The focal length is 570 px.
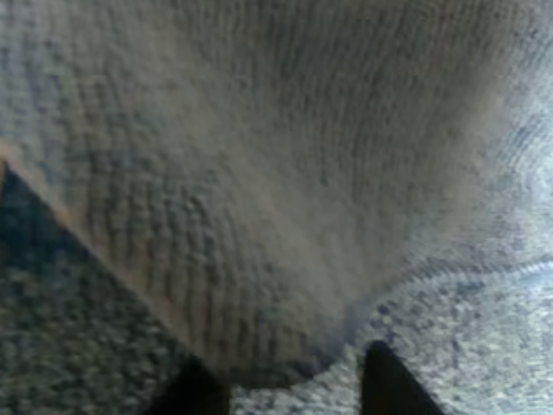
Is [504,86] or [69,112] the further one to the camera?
[504,86]

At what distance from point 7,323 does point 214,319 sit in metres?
0.032

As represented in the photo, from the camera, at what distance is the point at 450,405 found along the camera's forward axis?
11.9 cm

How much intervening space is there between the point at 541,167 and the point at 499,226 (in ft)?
0.055

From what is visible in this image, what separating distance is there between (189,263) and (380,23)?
5.6 cm

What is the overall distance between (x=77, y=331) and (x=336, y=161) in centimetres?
5.2

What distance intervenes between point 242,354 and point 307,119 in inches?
1.62

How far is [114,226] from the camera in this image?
7.6 cm

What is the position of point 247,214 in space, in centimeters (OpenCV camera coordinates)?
(-0.4, 0.1, 8.4)

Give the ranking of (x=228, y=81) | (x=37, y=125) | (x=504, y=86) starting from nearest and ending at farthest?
(x=37, y=125), (x=228, y=81), (x=504, y=86)

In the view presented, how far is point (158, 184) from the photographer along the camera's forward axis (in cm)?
7.7

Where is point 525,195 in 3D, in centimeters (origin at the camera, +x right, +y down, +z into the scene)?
(5.4, -0.3, 12.2)

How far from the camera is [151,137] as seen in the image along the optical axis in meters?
0.077

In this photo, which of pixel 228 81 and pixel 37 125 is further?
pixel 228 81

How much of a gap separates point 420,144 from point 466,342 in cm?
4.3

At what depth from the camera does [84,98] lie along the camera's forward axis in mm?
72

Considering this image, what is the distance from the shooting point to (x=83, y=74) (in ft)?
0.237

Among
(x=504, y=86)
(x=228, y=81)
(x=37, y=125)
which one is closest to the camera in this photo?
(x=37, y=125)

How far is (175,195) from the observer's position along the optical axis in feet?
0.255

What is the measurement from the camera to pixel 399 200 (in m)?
0.109

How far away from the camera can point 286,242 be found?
8.8 cm

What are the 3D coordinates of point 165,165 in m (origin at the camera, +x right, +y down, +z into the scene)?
(-0.015, -0.006, 0.077)

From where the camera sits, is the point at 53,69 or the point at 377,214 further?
the point at 377,214
